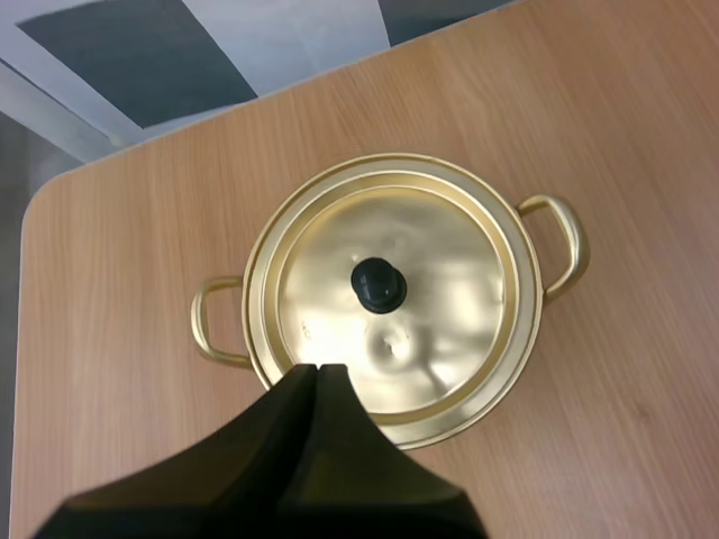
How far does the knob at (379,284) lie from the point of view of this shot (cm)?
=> Close to 22.3 cm.
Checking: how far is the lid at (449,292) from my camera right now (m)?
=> I'd say 0.243 m.
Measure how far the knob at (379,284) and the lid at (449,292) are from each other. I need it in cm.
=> About 4.5 cm apart.
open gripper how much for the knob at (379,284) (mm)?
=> 26 mm or so.
